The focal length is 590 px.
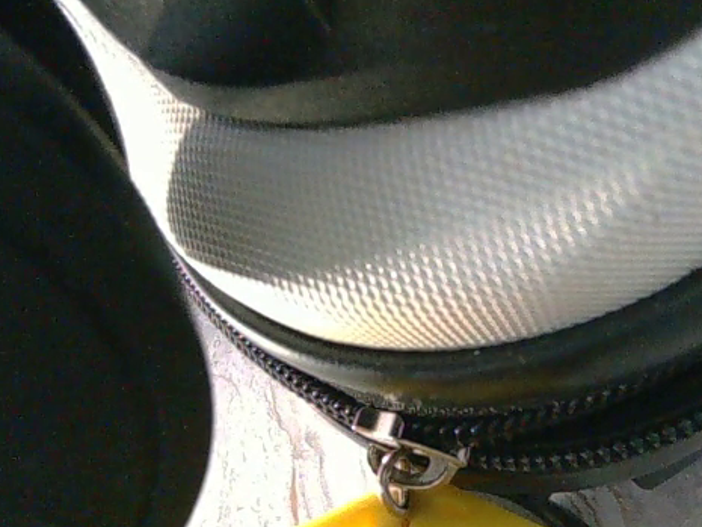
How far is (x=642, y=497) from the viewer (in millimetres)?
146

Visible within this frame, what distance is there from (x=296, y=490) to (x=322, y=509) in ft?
0.044

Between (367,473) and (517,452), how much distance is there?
0.423ft

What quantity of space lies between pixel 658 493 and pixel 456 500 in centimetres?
9.5

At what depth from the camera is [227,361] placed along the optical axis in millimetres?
256

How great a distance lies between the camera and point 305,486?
0.205 metres

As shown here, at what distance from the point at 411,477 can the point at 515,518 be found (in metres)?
0.015

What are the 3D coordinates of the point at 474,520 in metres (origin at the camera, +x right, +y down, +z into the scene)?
(0.016, 0.034, 0.075)

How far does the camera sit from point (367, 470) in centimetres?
19.4

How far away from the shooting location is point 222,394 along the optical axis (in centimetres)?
24.9

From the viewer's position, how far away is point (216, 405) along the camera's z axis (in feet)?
0.810

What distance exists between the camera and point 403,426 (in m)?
0.072

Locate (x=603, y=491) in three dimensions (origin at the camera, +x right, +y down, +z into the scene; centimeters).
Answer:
(6.8, 6.2, 15.2)

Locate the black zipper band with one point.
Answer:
(637, 414)

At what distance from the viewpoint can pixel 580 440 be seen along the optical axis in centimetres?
7.2
